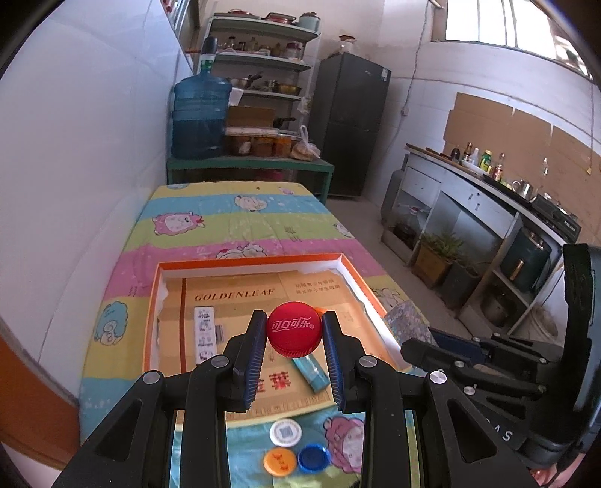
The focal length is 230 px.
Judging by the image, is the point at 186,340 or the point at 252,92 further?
the point at 252,92

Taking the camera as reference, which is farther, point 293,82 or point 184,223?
point 293,82

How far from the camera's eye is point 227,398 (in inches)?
2.42

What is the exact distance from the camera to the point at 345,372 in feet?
0.239

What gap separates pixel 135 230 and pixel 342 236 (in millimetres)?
464

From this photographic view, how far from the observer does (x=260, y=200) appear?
612 mm

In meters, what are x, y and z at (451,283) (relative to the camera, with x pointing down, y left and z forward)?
(0.156, -0.908, 1.129)

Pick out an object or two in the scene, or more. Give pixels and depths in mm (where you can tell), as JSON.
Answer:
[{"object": "orange cap", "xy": [280, 462]}, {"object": "light blue box", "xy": [310, 372], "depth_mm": 228}, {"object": "red bottle cap", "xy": [294, 331], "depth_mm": 111}, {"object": "white cap", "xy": [284, 433], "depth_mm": 168}, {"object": "cartoon-print cloth", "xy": [225, 210], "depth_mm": 531}, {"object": "orange tray", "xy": [248, 262], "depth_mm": 345}]

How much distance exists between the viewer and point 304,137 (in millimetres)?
1044

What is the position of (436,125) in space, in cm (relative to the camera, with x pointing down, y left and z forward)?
(-115.0, -122.3, 150.3)

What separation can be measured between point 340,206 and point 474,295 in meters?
1.444

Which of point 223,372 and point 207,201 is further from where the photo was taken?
point 207,201

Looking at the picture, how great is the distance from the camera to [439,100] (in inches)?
54.51

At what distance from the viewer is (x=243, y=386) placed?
0.067 meters

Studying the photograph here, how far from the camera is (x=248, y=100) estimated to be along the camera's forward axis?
5.869 ft

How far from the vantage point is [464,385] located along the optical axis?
87 millimetres

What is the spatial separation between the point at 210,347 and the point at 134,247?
279 mm

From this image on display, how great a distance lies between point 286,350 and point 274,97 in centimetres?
224.1
